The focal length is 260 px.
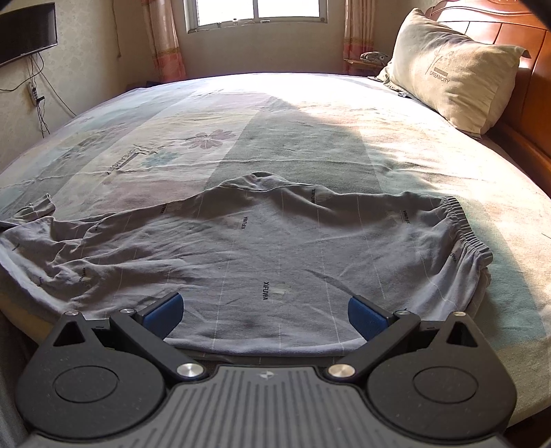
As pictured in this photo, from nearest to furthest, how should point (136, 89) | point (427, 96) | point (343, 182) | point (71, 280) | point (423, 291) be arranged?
point (423, 291)
point (71, 280)
point (343, 182)
point (427, 96)
point (136, 89)

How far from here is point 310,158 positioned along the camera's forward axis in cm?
38.6

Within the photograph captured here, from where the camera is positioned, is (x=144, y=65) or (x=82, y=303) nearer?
(x=82, y=303)

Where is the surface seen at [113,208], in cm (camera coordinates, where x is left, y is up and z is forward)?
(22.6, 4.2, 32.6)

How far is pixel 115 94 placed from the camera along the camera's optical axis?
2009 millimetres

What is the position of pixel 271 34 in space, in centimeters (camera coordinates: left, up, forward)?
(-3.4, 194.6, 190.0)

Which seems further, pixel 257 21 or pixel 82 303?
pixel 257 21

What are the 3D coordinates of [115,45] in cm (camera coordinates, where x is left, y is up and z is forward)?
(157.0, 196.5, 172.0)

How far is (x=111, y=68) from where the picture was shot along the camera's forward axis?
181.5 cm

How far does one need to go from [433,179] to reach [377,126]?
0.743 feet

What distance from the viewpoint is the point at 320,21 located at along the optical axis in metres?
1.749

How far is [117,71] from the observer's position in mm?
1910

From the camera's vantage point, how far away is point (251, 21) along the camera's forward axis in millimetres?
1851

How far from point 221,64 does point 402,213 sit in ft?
8.593

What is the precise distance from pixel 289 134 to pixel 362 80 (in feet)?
3.451

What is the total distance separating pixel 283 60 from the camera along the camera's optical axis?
2051mm

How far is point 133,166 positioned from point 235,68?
2326 millimetres

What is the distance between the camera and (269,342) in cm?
17.4

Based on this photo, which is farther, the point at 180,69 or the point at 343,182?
the point at 180,69

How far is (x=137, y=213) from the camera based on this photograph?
0.284 meters

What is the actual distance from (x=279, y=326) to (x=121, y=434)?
16.1 centimetres

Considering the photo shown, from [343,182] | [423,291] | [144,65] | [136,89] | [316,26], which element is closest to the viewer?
[423,291]

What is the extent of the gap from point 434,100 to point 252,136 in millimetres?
642
